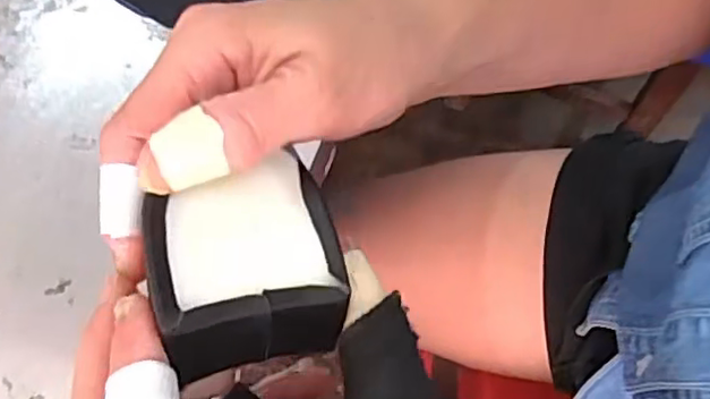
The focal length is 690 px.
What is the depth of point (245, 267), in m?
0.184
